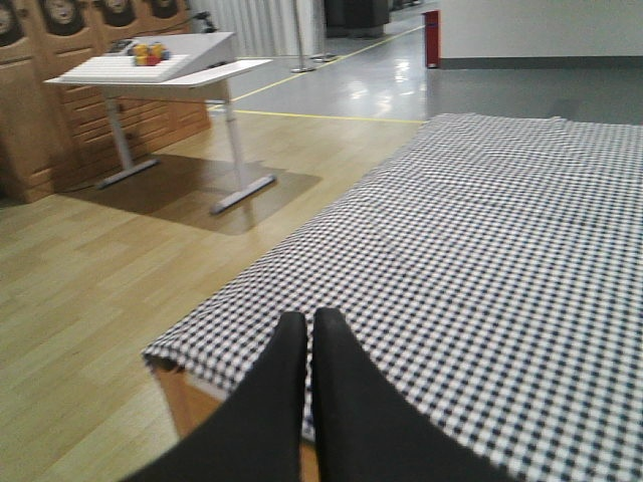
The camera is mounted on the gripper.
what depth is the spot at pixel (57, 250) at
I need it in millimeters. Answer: That's 2398 mm.
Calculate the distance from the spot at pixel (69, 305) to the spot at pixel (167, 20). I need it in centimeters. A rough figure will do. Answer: That's roughly 249 cm.
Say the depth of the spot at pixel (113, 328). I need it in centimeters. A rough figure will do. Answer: Roughly 177 cm.
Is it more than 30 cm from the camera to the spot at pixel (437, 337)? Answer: yes
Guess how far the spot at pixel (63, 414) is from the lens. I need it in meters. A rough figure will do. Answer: That's 1.42 m.
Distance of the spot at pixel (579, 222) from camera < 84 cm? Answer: no
